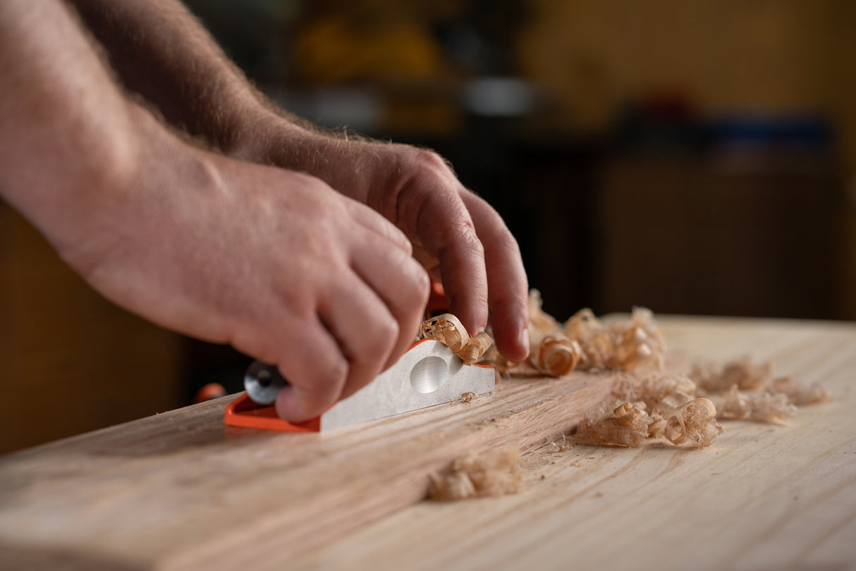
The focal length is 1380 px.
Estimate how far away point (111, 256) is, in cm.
58.3
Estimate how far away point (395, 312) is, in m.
0.63
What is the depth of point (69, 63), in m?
0.58
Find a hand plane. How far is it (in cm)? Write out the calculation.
Pixel: (374, 398)
Opposite edges: (225, 414), (492, 372)
Span in the image = √((492 - 225)² + (414 - 372)²) = 270 px
True span ≈ 13.5 cm
Distance = focal length · true span / span in the image = 1380 · 13.5 / 270 = 69.0 cm
